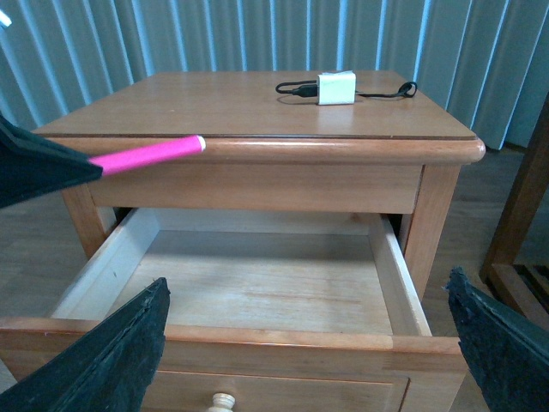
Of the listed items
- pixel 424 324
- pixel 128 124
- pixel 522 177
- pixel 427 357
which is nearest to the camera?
pixel 427 357

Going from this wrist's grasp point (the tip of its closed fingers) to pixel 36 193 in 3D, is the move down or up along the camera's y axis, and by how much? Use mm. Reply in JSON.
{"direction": "up", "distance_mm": 31}

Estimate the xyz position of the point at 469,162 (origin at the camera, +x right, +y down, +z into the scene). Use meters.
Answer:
(0.196, -0.048, 0.341)

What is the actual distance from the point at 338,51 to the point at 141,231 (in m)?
1.31

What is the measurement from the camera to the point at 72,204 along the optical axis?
417 mm

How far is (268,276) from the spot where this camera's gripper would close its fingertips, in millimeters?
373

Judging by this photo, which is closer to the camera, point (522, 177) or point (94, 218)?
point (94, 218)

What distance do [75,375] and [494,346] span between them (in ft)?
0.30

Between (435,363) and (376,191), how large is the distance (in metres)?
0.18

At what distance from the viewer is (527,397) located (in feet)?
0.23

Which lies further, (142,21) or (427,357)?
(142,21)

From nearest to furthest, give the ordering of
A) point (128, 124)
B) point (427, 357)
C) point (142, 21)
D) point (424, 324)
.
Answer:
point (427, 357)
point (424, 324)
point (128, 124)
point (142, 21)

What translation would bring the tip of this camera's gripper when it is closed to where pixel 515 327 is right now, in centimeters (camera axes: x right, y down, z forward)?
(4.5, 0.3, -2.6)

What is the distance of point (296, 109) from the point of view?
43.5 cm

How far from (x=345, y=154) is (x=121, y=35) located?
1.51 meters

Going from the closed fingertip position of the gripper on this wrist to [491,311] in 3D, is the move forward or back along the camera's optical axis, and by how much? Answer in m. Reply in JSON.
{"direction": "back", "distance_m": 0.020}

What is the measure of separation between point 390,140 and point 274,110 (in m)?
0.16

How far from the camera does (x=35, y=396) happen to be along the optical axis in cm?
6.0

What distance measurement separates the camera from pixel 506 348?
7.5cm

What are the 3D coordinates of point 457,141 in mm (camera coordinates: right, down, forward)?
(182, -69, 338)

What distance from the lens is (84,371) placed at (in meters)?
0.07

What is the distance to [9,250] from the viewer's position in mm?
1029

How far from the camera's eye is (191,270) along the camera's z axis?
47.9 cm

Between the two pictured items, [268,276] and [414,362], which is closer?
[414,362]

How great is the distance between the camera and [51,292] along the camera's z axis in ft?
2.86

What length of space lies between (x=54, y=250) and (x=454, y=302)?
1176 millimetres

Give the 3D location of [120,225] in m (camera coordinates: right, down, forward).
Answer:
(-0.203, 0.020, 0.447)
